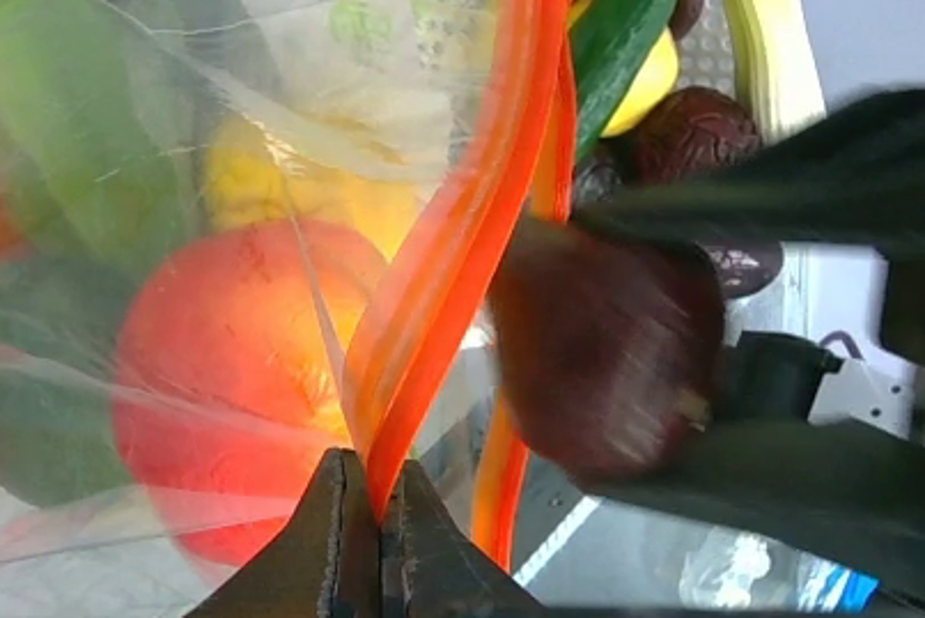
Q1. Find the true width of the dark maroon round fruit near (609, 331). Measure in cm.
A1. 4.2 cm

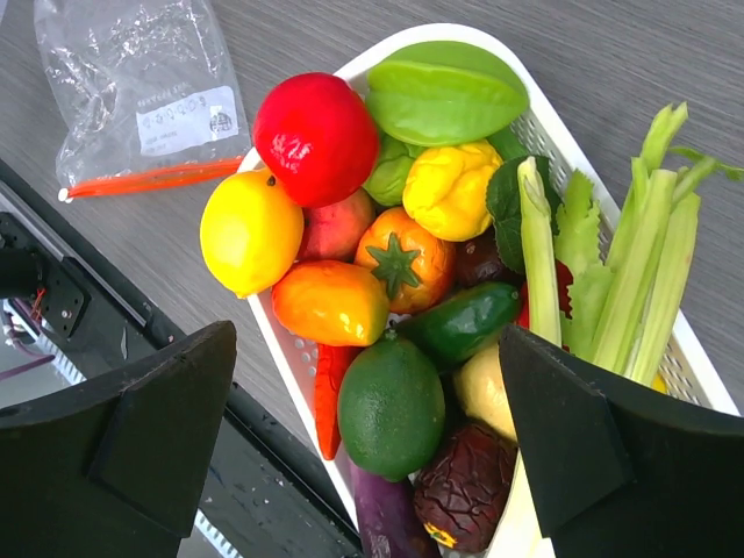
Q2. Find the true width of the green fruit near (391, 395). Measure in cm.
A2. 7.3 cm

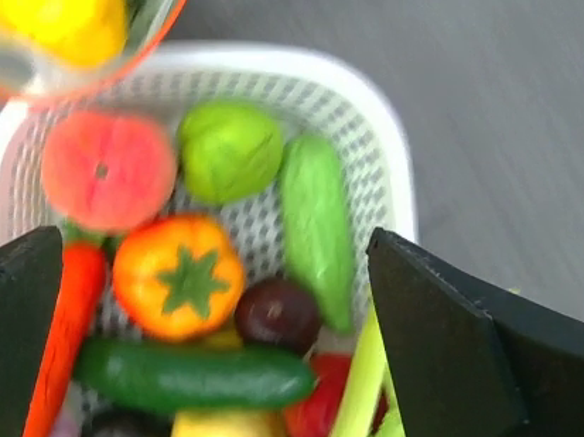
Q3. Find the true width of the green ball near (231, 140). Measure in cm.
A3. 6.3 cm

